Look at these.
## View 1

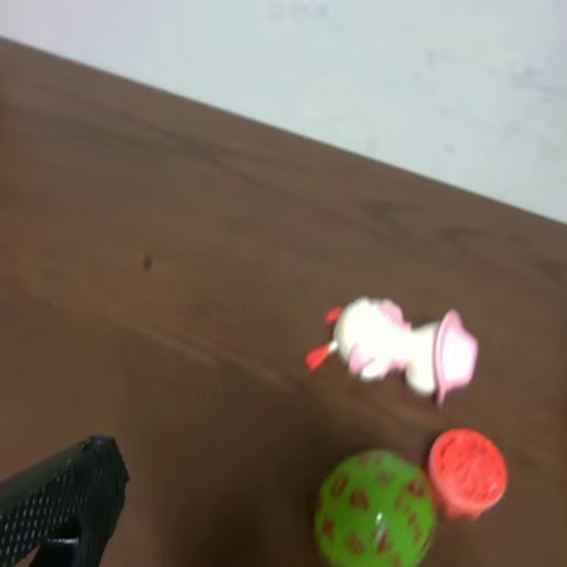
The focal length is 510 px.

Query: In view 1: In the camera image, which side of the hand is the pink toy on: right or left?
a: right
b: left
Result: a
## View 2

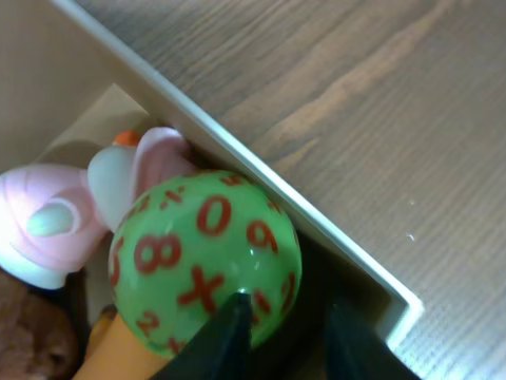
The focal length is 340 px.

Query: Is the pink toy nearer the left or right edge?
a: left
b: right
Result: a
